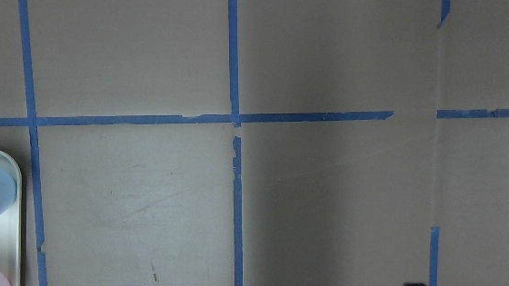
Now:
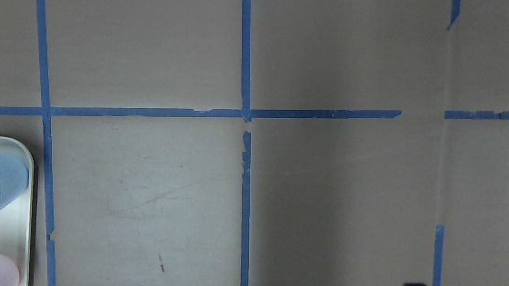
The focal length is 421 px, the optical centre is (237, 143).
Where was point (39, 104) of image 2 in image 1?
[25, 115]
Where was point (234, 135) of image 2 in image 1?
[223, 141]
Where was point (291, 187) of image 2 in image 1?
[283, 192]
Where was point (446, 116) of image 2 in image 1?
[439, 116]
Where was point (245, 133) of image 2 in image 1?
[235, 138]
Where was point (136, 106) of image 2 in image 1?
[124, 114]
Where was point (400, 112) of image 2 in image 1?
[392, 112]
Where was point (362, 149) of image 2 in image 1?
[354, 151]
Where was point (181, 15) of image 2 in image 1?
[166, 21]
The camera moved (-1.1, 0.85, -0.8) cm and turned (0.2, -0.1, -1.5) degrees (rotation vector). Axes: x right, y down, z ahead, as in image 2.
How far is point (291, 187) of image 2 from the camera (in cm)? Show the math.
Match in image 1: (283, 192)
Lens distortion: small
Corrected for the turn = (283, 192) rotated by (-0.2, 0.1, 1.5) degrees = (282, 195)
Shift in x = 282 - 291 = -9 px, too small to triangulate
Estimated depth ≈ 51.7 cm
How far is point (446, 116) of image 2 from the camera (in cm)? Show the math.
Match in image 1: (439, 116)
Lens distortion: small
Corrected for the turn = (439, 116) rotated by (-0.2, 0.1, 1.5) degrees = (440, 123)
Shift in y = 123 - 116 = 7 px, too small to triangulate
Estimated depth ≈ 50.8 cm
